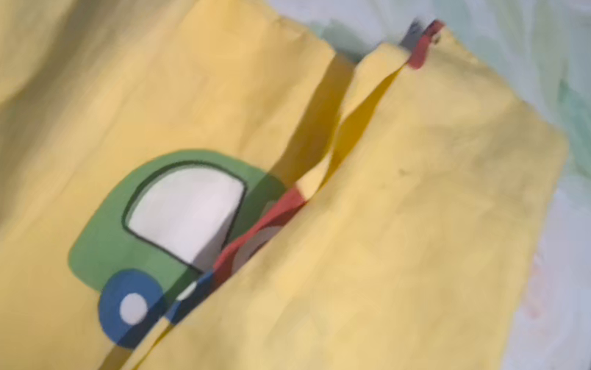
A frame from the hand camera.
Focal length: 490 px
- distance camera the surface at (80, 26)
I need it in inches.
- 4.5 inches
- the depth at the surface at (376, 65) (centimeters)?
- 17.3 centimeters
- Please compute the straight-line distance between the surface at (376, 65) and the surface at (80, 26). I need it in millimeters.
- 96 millimeters
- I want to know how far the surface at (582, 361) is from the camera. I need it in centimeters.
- 24.9 centimeters
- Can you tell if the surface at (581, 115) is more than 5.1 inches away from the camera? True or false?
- true
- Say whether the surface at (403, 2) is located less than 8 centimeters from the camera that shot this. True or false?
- false
